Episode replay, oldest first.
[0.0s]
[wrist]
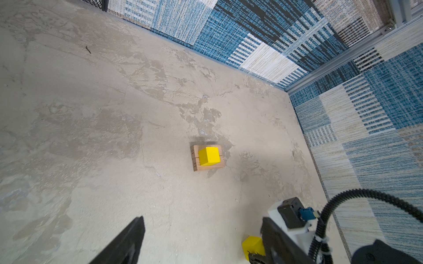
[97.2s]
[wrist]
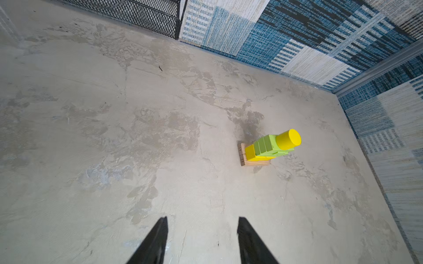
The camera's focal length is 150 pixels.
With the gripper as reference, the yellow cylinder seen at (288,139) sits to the right.
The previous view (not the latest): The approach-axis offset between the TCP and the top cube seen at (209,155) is 0.172 m.
